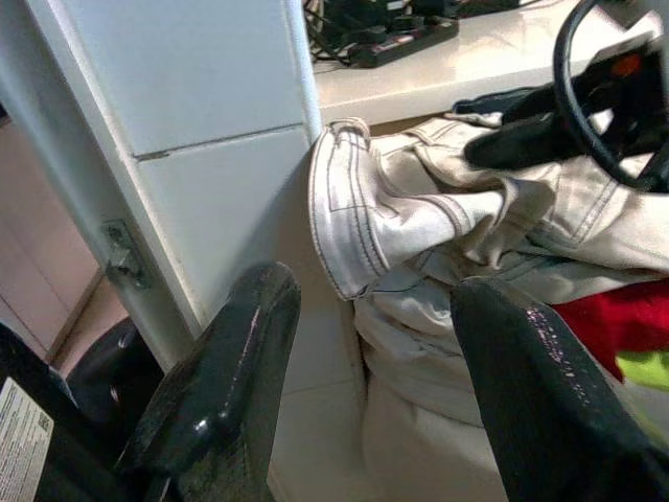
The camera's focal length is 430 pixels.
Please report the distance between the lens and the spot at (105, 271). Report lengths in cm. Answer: 33
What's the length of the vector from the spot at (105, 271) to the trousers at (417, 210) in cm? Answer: 25
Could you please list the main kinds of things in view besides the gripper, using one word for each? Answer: Clothes, wall, door, cables, shelf
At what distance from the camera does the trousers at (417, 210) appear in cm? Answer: 26
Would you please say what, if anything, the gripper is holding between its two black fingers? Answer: Nothing; the fingers are open
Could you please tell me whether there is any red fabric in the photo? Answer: Yes, there is some red fabric on the right side.
